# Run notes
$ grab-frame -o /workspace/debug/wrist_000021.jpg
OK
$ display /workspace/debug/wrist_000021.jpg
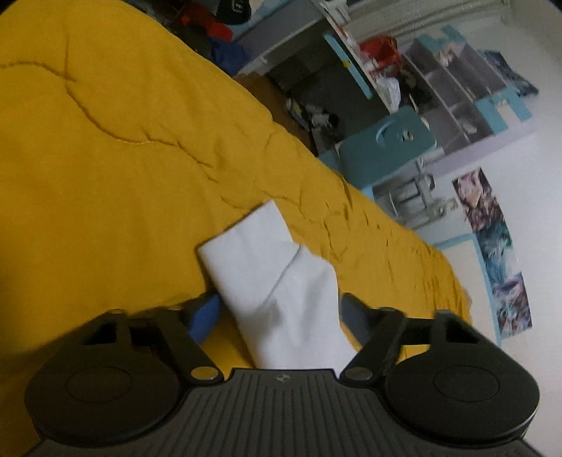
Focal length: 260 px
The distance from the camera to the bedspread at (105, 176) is 0.121 metres.
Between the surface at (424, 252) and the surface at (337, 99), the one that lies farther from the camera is the surface at (337, 99).
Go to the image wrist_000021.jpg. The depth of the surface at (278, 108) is 2.098 metres.
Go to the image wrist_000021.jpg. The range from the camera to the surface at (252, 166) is 0.239 metres.
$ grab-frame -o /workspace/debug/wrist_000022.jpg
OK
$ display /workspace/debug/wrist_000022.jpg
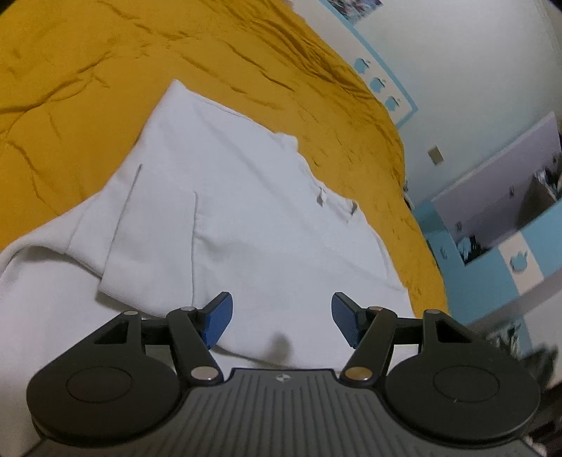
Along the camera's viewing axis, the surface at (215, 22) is 0.602 metres out.
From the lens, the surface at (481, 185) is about 1.484 metres away.
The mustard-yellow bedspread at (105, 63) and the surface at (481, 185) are 2.104 metres apart.
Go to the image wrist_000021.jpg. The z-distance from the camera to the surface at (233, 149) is 0.220 metres.
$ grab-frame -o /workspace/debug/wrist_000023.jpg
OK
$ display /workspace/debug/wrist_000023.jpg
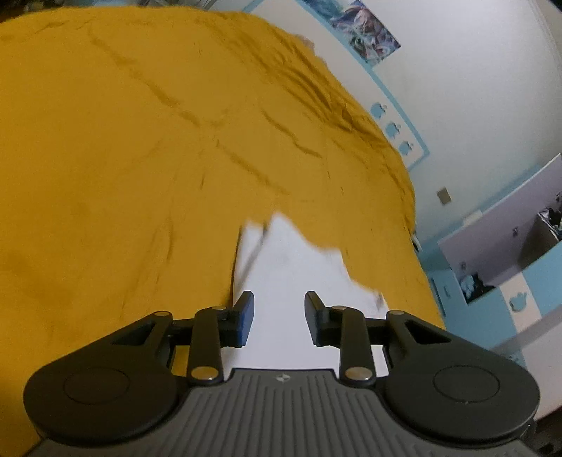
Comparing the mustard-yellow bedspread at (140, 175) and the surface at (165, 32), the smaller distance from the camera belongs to the mustard-yellow bedspread at (140, 175).
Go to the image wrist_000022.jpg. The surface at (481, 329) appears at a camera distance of 1.391 metres.
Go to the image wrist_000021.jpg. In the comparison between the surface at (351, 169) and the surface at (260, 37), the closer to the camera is the surface at (351, 169).
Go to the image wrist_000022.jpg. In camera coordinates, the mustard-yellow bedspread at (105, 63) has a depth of 0.187 metres.
